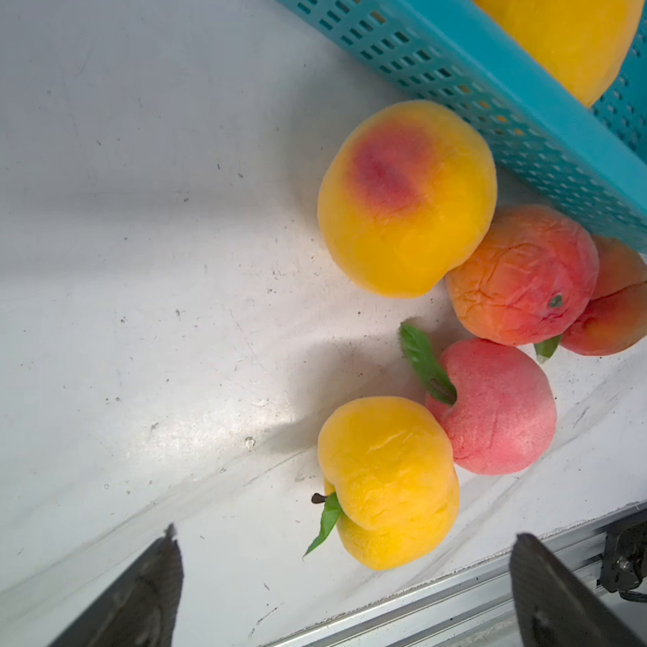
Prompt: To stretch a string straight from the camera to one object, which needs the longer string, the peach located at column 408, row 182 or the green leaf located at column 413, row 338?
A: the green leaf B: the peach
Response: A: the green leaf

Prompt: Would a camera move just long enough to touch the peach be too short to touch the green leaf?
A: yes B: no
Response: A: yes

